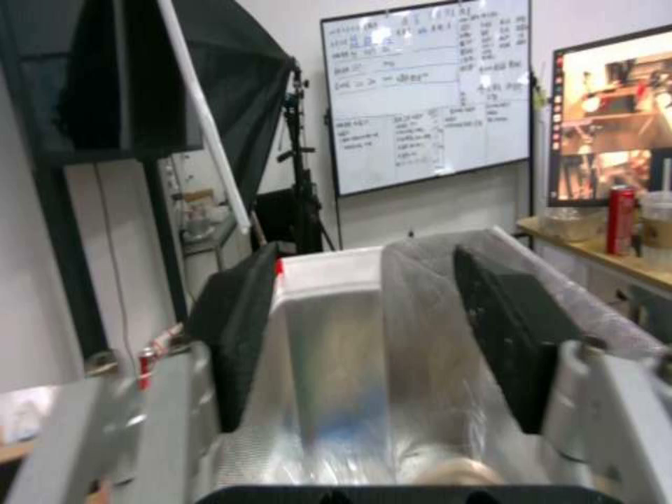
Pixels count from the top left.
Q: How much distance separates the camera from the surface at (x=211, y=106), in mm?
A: 1073 millimetres
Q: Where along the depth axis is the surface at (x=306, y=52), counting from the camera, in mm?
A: 2407 millimetres
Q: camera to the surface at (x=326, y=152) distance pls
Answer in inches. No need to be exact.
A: 100 inches
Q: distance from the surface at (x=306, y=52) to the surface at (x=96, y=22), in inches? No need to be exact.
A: 70 inches
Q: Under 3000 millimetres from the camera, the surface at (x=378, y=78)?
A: yes
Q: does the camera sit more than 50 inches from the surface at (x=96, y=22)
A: no
